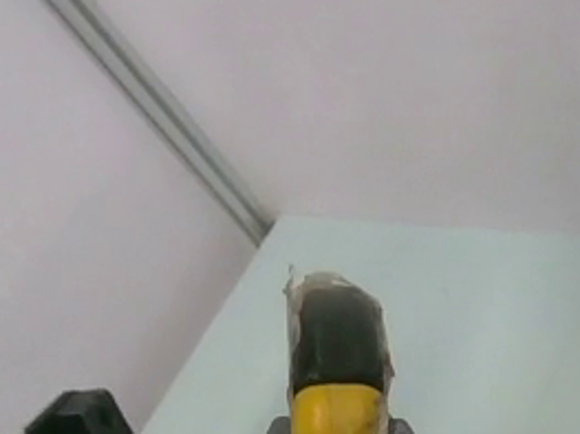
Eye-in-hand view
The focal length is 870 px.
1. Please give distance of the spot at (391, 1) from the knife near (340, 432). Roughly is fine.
609 mm.
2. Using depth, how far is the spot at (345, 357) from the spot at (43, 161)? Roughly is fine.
839 mm.
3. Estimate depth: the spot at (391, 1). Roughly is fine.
667 mm.
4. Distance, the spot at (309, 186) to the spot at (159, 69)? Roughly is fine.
196 mm.
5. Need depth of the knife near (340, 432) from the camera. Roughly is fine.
91 mm.
